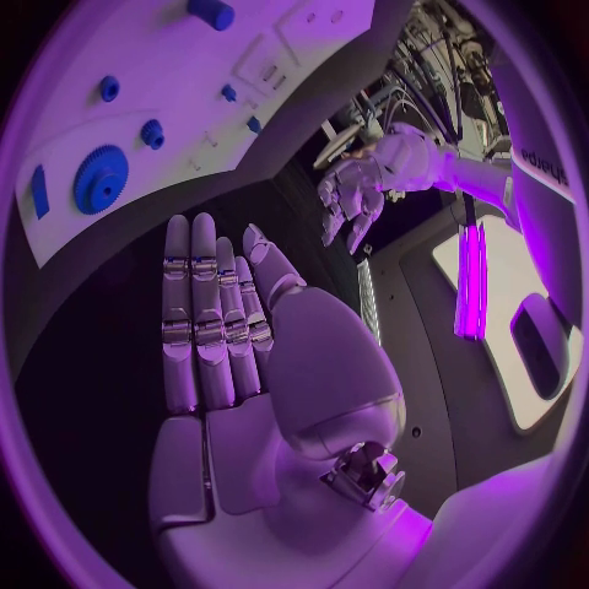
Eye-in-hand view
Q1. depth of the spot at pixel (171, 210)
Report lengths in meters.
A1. 0.26 m

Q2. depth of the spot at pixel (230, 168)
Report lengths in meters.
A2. 0.33 m

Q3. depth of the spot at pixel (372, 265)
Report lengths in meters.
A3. 2.78 m

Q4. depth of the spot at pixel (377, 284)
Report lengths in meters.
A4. 2.37 m

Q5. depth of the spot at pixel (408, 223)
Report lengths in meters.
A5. 2.57 m

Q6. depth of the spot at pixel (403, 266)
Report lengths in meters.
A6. 2.16 m

